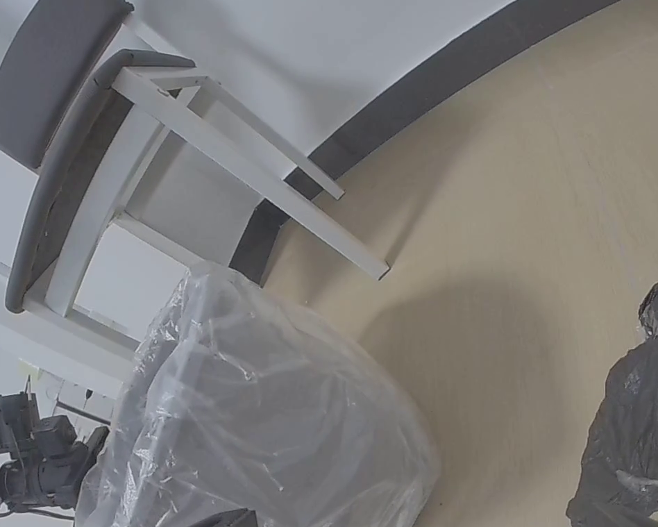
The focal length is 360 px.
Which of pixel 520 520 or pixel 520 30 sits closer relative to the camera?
pixel 520 520

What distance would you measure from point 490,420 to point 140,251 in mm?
875

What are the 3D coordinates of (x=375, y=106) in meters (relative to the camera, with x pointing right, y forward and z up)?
(0.090, 0.781, 0.348)

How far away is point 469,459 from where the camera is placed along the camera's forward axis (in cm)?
26.3

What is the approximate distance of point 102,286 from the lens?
1.046 m

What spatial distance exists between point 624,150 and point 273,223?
0.930 metres

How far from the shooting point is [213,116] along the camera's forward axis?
889 millimetres

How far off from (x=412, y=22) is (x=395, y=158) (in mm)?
272

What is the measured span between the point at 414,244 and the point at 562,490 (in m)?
0.378

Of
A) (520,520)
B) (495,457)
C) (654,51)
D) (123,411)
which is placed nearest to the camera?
(520,520)

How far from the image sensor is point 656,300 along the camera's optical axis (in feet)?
0.531

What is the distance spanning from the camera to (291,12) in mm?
672

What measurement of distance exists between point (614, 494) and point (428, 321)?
0.294 metres

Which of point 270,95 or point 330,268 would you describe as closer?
point 330,268

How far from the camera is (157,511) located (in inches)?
5.54

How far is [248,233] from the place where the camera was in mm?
1035

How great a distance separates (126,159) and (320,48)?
48.6cm

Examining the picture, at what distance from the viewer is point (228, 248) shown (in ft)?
3.184

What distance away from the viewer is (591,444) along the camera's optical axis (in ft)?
0.465

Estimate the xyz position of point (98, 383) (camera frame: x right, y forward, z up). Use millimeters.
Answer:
(-1059, 1477, -481)

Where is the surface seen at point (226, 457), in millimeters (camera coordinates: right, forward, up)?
(-53, 159, -90)

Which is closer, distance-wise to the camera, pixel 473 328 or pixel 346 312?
pixel 473 328

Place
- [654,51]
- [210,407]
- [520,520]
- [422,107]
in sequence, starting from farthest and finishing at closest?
[422,107], [654,51], [520,520], [210,407]
